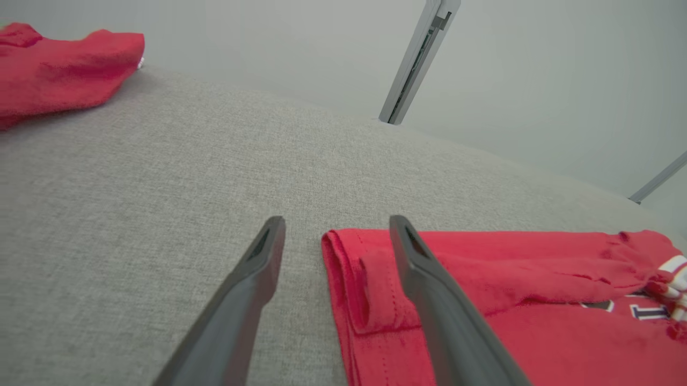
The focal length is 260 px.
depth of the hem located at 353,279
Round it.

roughly 0.13 m

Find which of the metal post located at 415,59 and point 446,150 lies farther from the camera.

the metal post located at 415,59

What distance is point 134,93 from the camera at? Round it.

roughly 0.22 m

